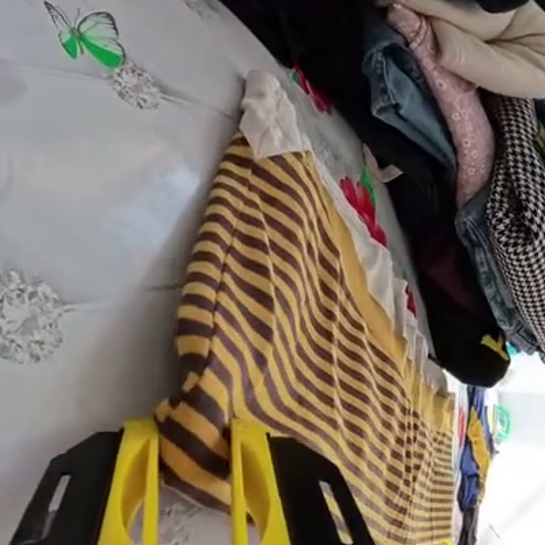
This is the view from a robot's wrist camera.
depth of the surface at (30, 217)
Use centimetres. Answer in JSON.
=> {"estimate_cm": 14.3}
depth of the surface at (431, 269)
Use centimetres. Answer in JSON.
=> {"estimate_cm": 60.2}
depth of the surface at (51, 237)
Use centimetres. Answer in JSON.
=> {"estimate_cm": 14.9}
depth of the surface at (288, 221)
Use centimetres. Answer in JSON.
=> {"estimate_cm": 26.3}
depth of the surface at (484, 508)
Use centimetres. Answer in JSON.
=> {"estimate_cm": 182.9}
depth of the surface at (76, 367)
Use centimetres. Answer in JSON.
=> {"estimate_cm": 14.3}
